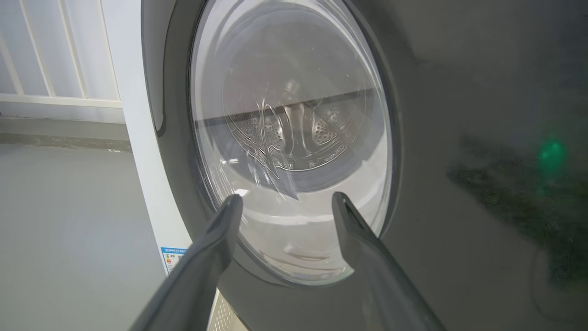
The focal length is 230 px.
Less than 50 centimeters between the lens and point (116,216)? Write 1 for yes and 0 for no. 0
Estimate how far from the lens point (148,157) is. (Unit: cm) Number only. 38.8
Find the depth of point (59,237). (Unit: cm) Number only. 63.1
is the camera less than 14 centimeters away from point (129,108)
Write 1 for yes and 0 for no. 0
Range to point (50,203) in cm? Number only. 74.2
Out of point (88,306) and point (78,107), which one is the farther away? point (78,107)
